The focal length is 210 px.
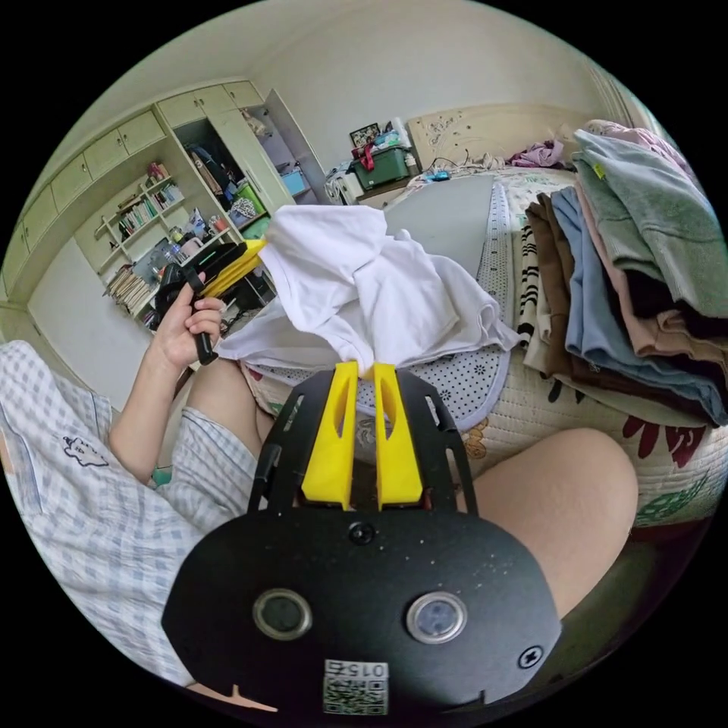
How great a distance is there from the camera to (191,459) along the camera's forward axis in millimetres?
401

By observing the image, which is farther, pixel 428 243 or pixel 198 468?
pixel 428 243

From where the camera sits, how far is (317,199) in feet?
9.75

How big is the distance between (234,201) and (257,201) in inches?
13.09

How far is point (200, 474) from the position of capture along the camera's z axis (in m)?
0.39

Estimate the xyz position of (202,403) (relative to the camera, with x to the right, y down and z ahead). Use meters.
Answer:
(-0.461, 0.091, 0.503)

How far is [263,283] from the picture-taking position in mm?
2650

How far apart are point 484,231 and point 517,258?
188 mm

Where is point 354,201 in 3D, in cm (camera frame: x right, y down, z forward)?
(-13.8, -223.2, 230.5)

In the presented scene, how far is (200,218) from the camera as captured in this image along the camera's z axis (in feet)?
6.56

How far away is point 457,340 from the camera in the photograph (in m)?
0.28

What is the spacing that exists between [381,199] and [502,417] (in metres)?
2.78

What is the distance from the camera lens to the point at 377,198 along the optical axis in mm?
2068

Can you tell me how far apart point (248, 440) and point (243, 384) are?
0.600ft

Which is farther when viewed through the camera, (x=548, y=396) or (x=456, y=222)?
(x=456, y=222)

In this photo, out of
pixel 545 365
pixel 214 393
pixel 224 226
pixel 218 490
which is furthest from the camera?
pixel 224 226

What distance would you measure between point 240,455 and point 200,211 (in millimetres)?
3430

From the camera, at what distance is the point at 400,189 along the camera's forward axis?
73.77 inches

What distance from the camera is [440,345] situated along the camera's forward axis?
11.48 inches

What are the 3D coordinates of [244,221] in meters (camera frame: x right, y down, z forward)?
(-1.652, -2.060, 2.243)

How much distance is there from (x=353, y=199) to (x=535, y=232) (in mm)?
2786

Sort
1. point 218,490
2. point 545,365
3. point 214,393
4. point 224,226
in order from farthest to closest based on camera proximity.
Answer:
point 224,226, point 214,393, point 218,490, point 545,365
